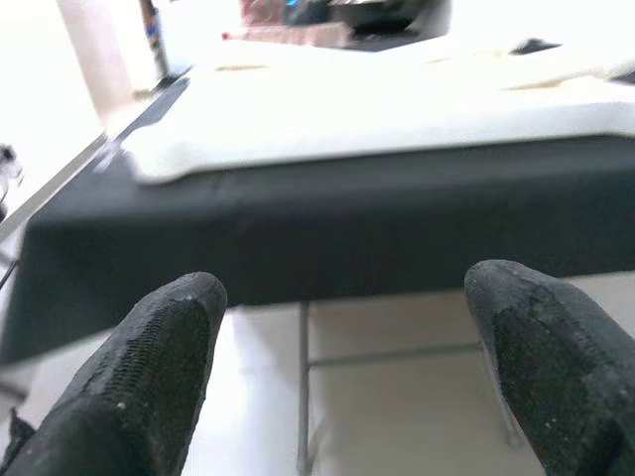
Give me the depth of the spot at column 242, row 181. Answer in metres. Approx. 0.368 m.
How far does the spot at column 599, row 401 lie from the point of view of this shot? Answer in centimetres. Approx. 6.0 cm.
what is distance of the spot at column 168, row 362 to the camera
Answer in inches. Approx. 2.7 in.
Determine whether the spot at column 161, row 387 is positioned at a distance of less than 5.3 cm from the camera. No.
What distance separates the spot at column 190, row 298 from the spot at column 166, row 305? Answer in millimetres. Approx. 6 mm.
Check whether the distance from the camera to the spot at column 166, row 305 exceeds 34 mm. Yes.
